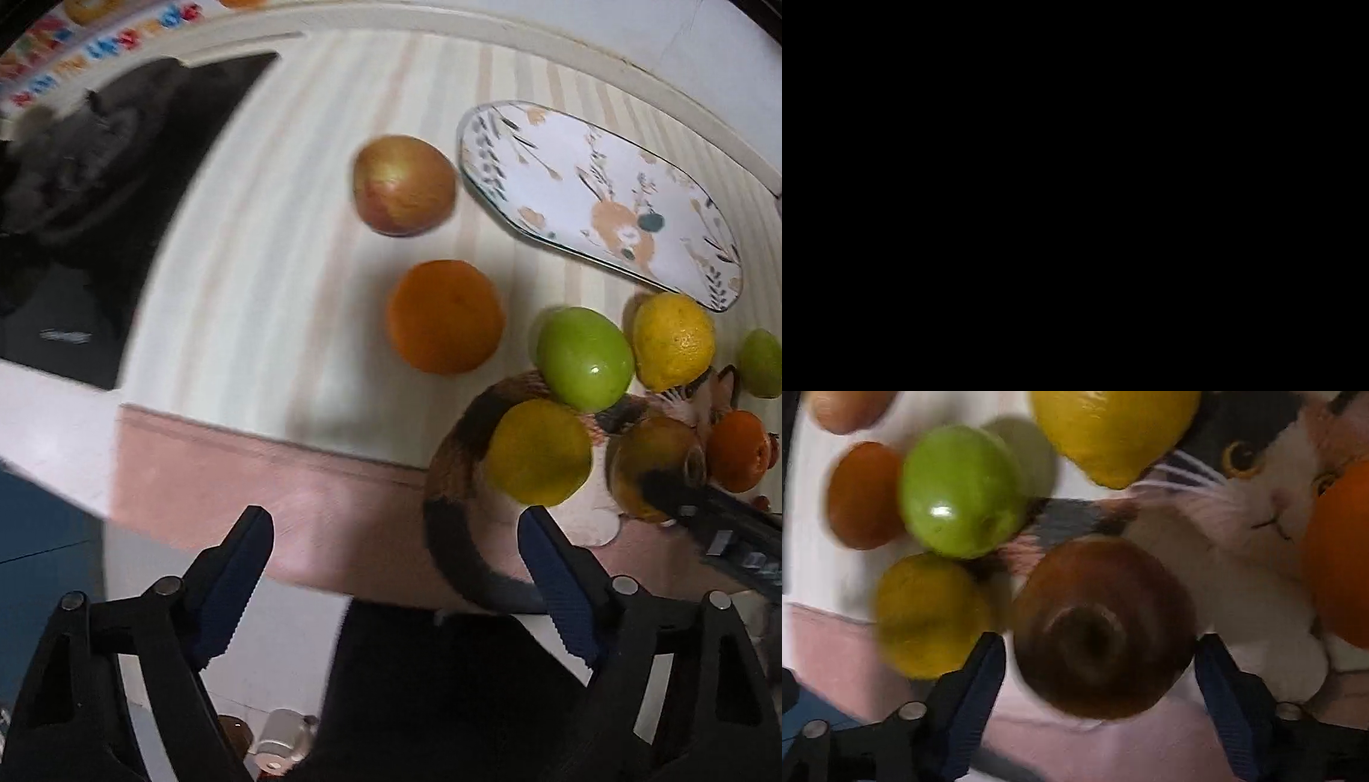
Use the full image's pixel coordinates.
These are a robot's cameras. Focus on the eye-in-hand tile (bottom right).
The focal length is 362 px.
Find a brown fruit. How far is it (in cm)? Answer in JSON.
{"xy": [1101, 626], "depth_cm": 9.5}
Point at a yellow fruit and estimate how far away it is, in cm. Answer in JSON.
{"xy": [929, 614], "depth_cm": 13.7}
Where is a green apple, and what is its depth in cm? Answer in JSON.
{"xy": [961, 492], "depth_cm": 12.9}
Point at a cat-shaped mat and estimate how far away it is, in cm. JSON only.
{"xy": [1254, 477], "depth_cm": 13.4}
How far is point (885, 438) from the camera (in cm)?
21.5
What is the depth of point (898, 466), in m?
0.177
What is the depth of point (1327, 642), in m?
0.121
